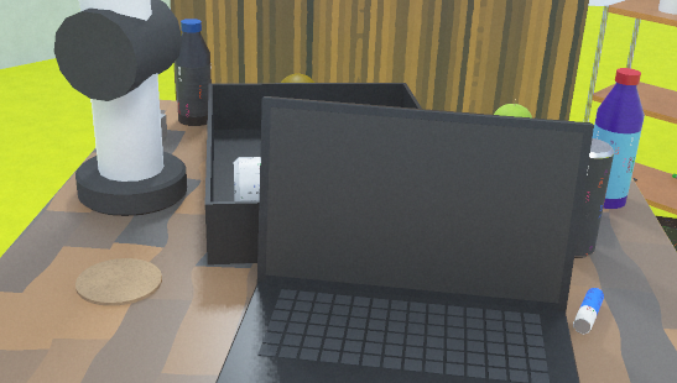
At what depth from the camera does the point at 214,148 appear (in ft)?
3.915

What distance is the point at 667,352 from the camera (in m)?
0.788

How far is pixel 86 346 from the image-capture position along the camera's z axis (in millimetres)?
772

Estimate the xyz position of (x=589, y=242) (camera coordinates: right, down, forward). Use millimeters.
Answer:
(290, 59, 937)

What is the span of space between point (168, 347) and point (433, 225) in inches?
11.08

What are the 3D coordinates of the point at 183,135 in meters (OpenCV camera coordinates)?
(-0.232, -0.084, 1.243)

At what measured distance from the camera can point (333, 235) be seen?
0.834 metres

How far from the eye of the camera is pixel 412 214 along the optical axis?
2.681 feet

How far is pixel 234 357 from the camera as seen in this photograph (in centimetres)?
74.3

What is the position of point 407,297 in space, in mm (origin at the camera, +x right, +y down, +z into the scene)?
(71, 109, 842)

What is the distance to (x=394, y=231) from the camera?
0.825 meters

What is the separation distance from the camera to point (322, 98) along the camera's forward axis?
4.133 ft

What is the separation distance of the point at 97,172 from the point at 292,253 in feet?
1.073

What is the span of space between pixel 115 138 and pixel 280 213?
0.271m

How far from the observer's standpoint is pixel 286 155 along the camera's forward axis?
81.6 cm
